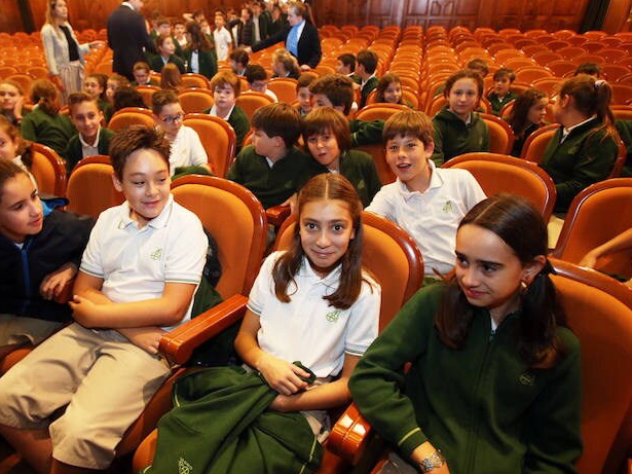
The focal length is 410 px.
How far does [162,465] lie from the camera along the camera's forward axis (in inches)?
41.5

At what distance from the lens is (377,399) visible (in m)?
1.09

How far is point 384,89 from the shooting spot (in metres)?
3.84

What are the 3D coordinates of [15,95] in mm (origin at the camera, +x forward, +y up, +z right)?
(3304, 1212, -2574)

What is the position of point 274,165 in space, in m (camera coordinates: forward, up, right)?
(2.48, 0.43, -0.26)

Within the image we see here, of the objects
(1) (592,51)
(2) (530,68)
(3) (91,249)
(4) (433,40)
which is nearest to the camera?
(3) (91,249)

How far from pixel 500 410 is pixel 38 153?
2.71m

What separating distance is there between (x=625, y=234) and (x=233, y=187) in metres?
1.60

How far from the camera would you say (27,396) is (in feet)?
4.19

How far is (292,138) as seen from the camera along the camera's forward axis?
7.77 feet

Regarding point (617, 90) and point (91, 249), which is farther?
point (617, 90)

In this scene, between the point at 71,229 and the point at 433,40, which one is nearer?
the point at 71,229

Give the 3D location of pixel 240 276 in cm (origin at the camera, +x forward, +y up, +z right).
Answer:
(172, -17, -33)

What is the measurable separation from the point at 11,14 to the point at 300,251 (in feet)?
62.1

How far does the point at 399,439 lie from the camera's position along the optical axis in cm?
106

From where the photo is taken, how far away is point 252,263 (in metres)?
1.71

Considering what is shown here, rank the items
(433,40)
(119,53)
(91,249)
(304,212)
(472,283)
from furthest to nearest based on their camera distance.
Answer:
(433,40) > (119,53) > (91,249) > (304,212) > (472,283)

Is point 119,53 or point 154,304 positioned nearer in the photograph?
point 154,304

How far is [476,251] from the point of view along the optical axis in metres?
1.03

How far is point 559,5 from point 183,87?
39.1 feet

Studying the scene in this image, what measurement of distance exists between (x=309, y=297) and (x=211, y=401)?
17.3 inches

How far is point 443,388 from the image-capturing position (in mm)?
1142

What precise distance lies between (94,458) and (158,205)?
870 mm
